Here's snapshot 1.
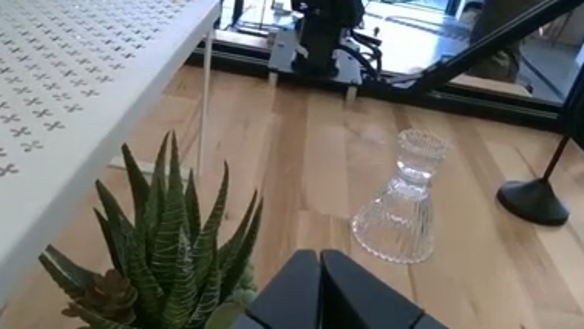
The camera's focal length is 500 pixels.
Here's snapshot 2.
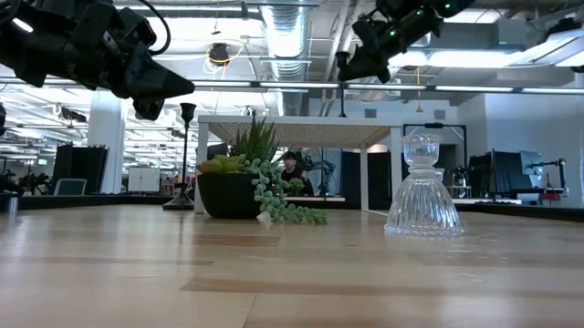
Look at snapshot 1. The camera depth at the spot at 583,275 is 45.4 cm.
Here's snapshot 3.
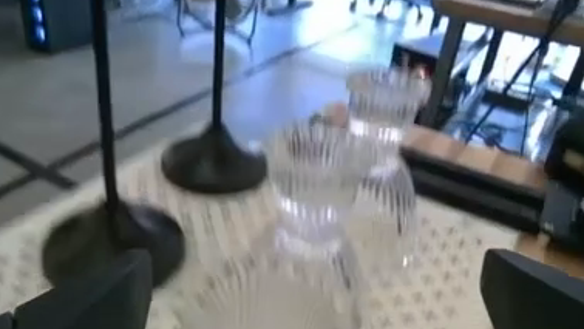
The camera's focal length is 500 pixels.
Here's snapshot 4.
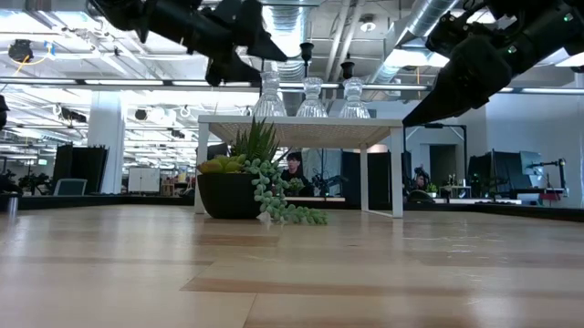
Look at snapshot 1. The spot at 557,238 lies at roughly 50.3 cm from the camera.
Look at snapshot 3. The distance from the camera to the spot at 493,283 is 10.2 cm.
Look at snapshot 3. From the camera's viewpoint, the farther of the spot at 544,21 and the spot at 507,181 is the spot at 544,21.
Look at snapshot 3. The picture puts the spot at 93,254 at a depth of 23.8 cm.
